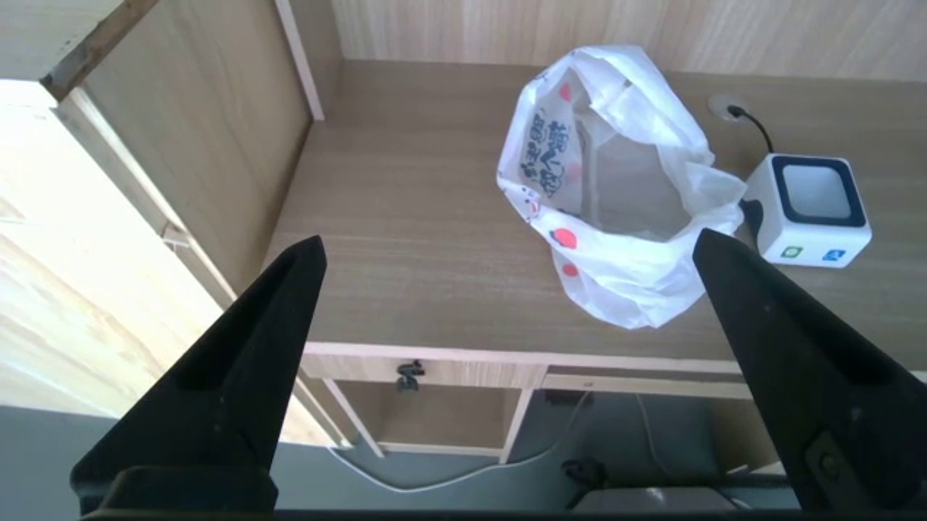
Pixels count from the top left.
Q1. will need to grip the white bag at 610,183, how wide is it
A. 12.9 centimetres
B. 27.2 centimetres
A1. B.

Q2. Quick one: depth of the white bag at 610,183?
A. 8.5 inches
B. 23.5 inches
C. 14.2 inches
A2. B.

